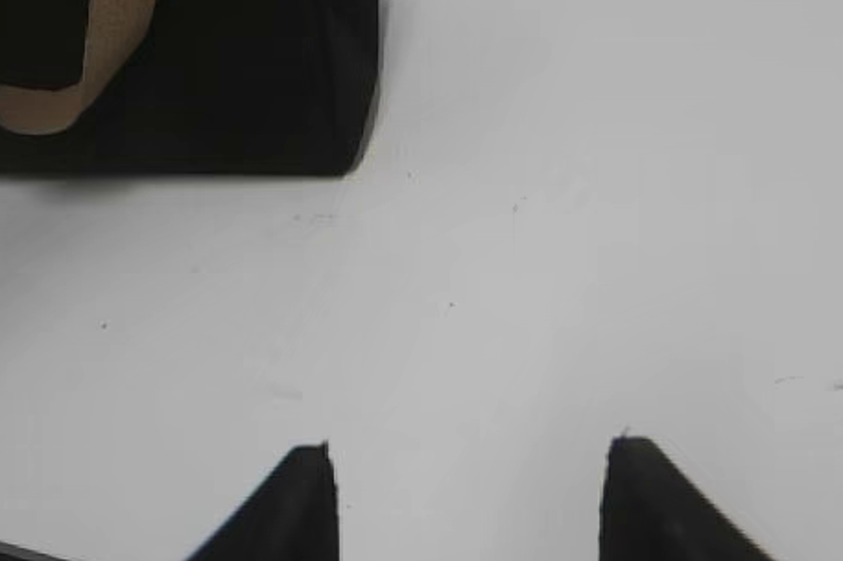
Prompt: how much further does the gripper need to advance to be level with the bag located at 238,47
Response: 31.0 cm

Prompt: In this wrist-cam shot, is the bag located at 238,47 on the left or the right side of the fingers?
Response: left

